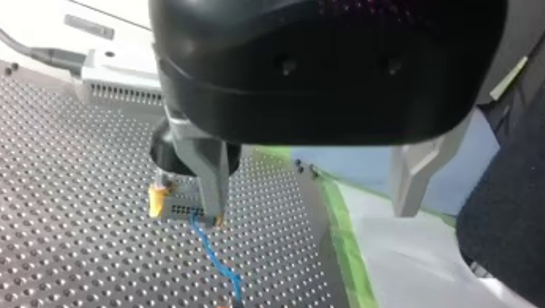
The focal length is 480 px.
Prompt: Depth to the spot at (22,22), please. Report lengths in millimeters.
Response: 1170

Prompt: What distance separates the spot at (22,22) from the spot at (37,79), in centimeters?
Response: 49.0

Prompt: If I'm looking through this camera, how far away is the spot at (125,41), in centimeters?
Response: 122.0

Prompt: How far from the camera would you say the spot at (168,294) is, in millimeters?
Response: 455

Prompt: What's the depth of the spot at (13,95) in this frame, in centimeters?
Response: 69.7

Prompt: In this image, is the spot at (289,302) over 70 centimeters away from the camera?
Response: Nope

